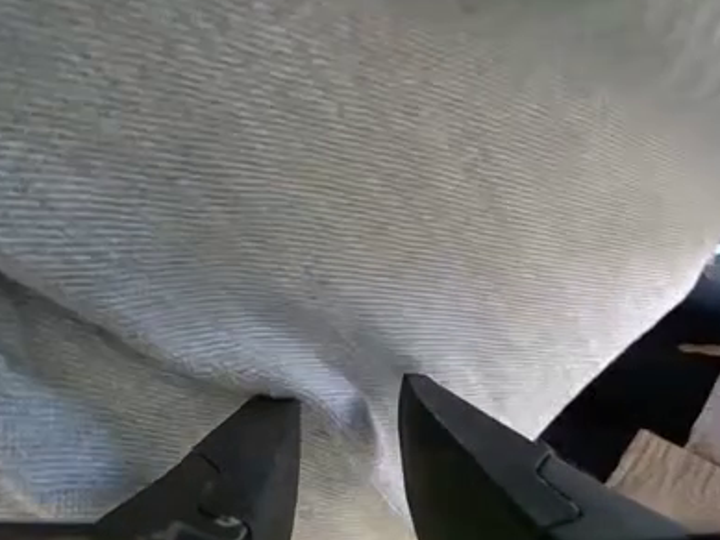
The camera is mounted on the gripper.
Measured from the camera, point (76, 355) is 0.08m away.
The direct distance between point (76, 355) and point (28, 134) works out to 0.03m.
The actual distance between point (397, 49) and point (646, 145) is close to 0.08m.
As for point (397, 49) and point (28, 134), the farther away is point (397, 49).
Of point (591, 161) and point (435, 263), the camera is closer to point (435, 263).
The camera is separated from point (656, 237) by 0.17m.
